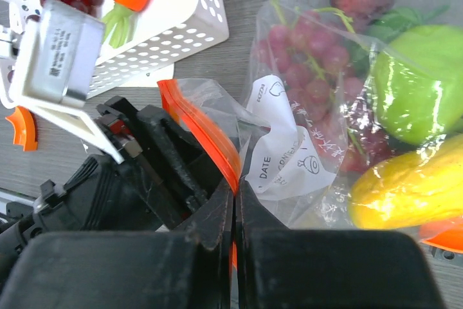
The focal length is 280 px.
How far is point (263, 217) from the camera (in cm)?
9.4
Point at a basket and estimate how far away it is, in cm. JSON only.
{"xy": [181, 26], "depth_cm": 23.6}
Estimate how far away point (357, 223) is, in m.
0.203
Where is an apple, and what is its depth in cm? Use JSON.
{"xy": [444, 80], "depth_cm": 15.8}
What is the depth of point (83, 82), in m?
0.134
